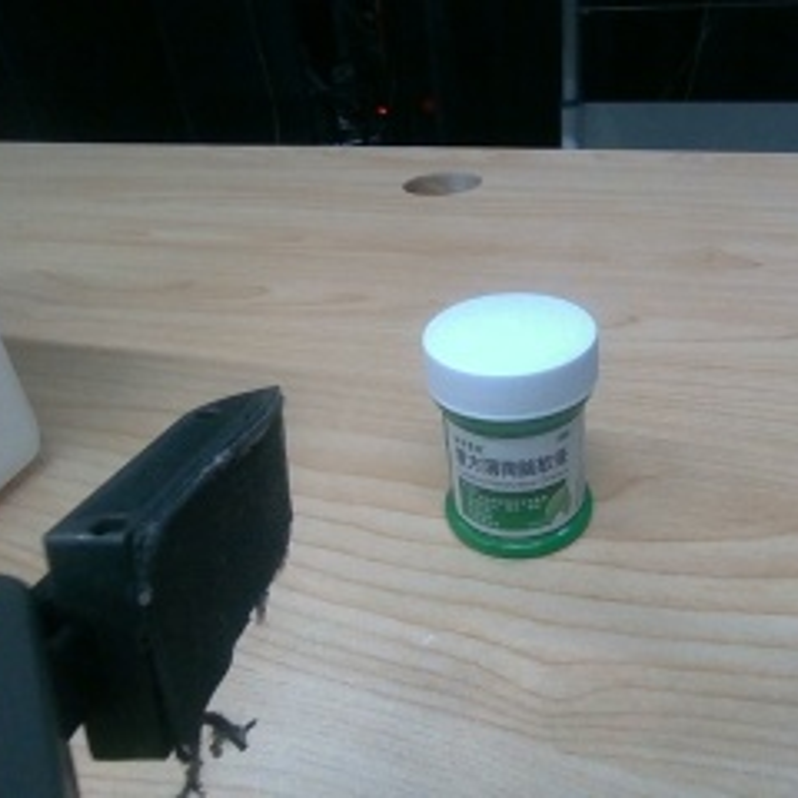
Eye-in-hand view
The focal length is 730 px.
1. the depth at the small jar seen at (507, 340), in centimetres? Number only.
16.5
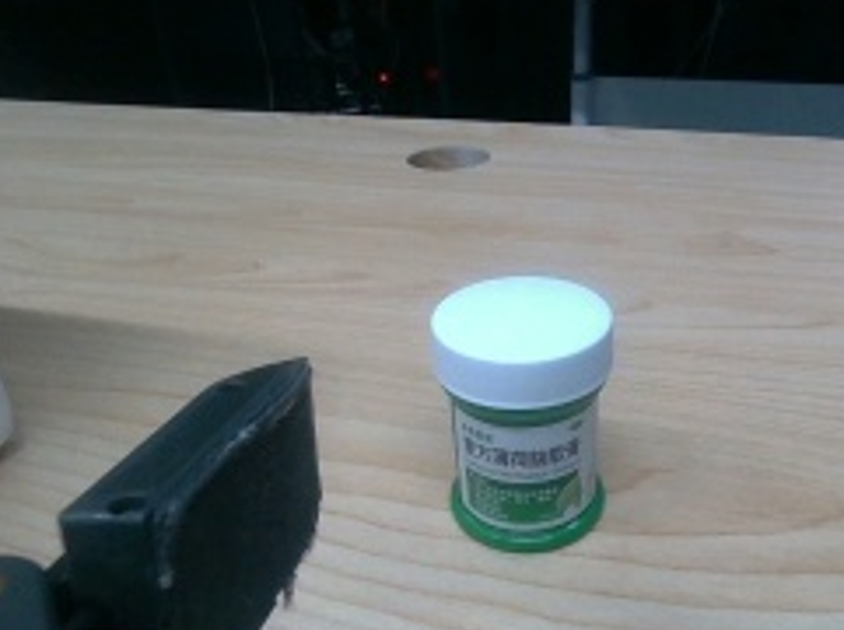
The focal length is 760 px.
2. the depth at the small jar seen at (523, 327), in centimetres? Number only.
16.8
